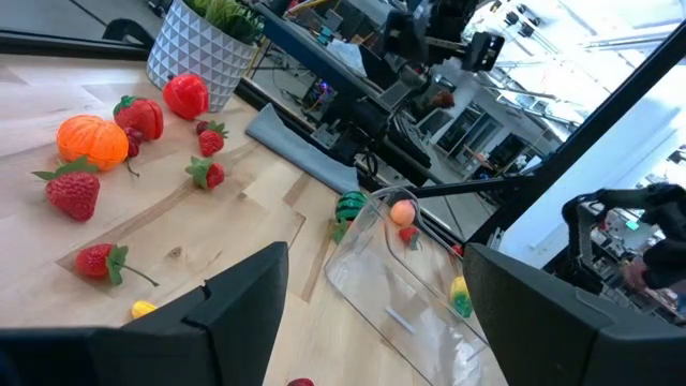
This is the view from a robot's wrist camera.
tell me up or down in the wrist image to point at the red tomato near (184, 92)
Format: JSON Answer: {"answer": "up"}
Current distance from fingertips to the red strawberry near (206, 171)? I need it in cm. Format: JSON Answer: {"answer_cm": 26.6}
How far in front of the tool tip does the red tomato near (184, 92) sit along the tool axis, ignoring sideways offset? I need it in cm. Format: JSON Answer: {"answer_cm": 32.3}
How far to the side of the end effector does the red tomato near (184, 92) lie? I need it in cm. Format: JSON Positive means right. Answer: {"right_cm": -20.0}
